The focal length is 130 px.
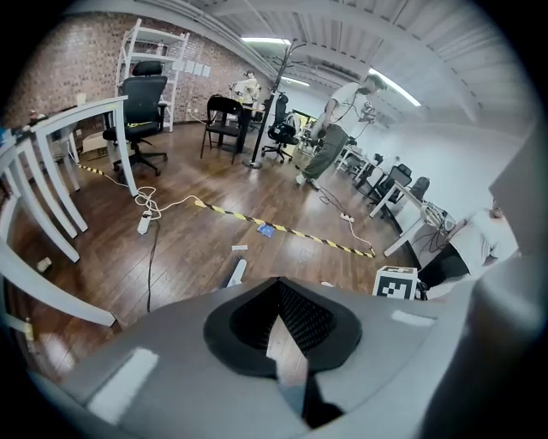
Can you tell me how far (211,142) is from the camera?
6.511 feet

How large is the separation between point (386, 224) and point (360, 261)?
171.7 cm

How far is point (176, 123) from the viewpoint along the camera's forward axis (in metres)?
2.401

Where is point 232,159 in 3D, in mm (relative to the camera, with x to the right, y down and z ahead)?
(-559, -753, 1589)

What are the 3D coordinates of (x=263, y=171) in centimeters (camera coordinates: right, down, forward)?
(-16.1, -63.6, 177.5)

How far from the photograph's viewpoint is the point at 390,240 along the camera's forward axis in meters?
1.654

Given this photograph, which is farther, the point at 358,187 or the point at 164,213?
the point at 358,187

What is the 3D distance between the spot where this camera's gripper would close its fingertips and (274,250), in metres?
0.803

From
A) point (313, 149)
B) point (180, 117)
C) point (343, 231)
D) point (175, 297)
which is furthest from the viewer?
point (313, 149)

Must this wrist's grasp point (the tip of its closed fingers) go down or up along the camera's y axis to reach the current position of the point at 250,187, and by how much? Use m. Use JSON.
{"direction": "up", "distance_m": 0.362}

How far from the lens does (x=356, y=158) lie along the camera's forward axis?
11.875ft

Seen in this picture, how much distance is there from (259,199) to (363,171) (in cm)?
388.7

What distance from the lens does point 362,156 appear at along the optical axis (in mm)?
3320

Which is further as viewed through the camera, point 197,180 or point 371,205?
point 371,205

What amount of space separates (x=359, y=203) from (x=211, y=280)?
261.6 centimetres

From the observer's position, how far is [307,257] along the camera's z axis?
3.082ft

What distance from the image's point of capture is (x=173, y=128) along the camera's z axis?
86.78 inches

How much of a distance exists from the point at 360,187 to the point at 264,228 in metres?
3.475

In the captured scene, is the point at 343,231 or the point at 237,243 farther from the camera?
the point at 343,231

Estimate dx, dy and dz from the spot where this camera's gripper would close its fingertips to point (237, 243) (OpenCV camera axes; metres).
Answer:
(-0.255, 0.135, 0.724)

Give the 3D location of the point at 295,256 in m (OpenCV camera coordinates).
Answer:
(0.154, 0.299, 0.910)

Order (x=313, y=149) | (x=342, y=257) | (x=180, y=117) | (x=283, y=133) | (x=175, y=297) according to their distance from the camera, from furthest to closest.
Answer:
(x=313, y=149) → (x=180, y=117) → (x=283, y=133) → (x=342, y=257) → (x=175, y=297)

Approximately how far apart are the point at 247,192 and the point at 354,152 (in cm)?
392.4

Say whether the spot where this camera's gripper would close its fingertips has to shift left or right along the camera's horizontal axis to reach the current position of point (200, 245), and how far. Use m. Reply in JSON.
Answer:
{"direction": "left", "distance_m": 0.467}

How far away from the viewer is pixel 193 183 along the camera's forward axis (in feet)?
3.646

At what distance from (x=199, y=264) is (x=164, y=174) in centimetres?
107.0

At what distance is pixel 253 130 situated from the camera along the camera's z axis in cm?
411.3
